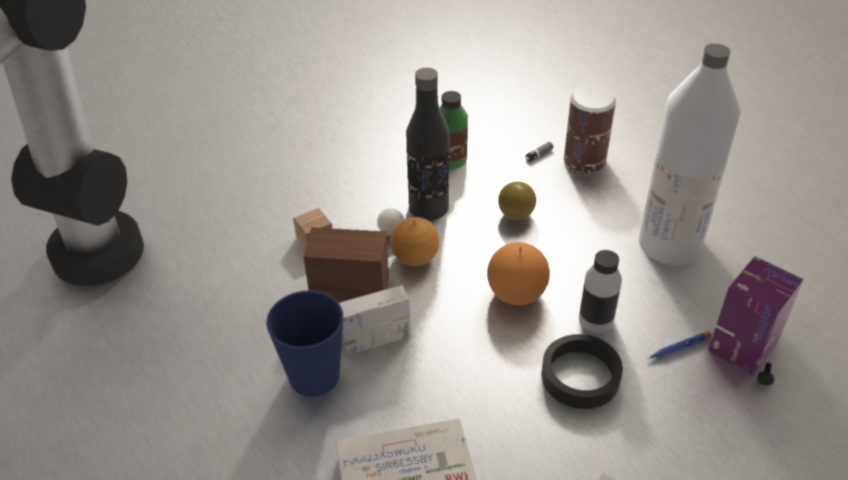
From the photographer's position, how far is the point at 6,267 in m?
1.235

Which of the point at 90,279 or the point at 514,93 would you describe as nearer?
the point at 90,279

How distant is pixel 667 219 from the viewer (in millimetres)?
1170

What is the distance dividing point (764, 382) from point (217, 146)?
2.894 ft

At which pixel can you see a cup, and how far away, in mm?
(308,328), 1080 mm

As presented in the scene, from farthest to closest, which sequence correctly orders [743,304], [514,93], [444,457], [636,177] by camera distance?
[514,93] → [636,177] → [743,304] → [444,457]

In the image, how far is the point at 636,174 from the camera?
1358 millimetres

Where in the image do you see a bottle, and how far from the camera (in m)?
(600, 292), 1.083 m

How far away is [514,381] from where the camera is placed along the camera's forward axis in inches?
42.52

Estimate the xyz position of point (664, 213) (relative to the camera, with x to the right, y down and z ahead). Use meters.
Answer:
(0.316, -0.035, 1.167)

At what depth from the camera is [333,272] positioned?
113.7 centimetres

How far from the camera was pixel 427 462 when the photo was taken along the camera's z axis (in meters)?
0.960

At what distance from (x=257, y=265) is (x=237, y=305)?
7.6 centimetres

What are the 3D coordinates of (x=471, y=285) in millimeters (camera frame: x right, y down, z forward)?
(64, 61, 1196)

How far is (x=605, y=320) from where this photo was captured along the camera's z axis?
3.669 feet

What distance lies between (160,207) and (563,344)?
24.90 inches

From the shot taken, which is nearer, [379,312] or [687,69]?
[379,312]

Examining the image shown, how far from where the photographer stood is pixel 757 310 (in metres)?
1.019

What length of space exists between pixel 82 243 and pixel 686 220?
0.798m
